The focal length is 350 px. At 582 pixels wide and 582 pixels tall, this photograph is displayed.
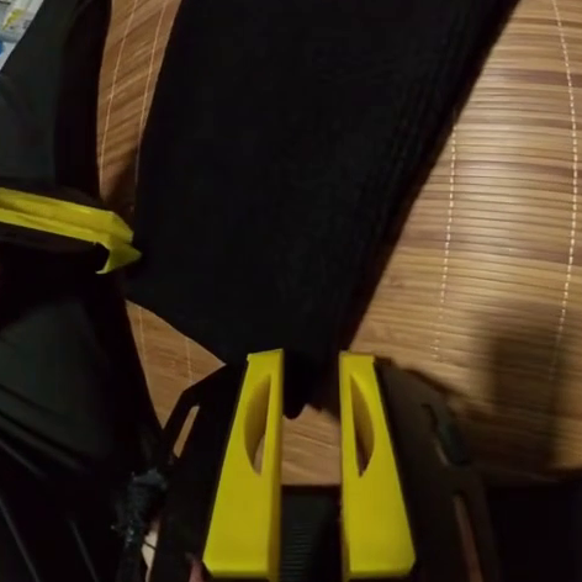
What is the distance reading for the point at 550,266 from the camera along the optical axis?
138 mm

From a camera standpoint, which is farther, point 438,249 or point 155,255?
point 155,255

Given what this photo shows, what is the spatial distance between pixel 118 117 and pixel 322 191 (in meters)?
0.286

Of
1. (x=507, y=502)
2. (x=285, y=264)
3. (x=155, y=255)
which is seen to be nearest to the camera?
(x=507, y=502)

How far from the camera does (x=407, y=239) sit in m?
0.180

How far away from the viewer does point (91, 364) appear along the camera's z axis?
0.297 meters

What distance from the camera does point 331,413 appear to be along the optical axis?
0.210 meters

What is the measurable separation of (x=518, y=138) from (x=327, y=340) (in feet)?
0.499

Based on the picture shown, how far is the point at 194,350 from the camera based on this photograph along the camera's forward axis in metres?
0.279

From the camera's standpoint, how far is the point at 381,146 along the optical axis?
174 mm

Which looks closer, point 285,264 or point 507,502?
point 507,502

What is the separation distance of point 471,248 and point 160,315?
0.245 m

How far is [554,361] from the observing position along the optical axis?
0.136 m

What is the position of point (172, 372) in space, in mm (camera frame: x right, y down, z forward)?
(-110, 70, 300)

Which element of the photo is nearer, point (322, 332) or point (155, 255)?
point (322, 332)

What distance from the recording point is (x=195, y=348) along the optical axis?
0.911 ft

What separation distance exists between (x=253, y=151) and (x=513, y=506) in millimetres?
260

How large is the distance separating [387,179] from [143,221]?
0.670 ft

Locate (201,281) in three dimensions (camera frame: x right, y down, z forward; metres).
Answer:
(-0.066, -0.008, 0.254)

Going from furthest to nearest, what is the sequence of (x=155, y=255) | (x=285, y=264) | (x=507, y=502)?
(x=155, y=255)
(x=285, y=264)
(x=507, y=502)

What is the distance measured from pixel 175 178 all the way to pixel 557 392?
28.7 centimetres

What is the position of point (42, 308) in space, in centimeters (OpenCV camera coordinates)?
(-23.2, 0.4, 28.0)

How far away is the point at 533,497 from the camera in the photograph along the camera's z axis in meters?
0.130
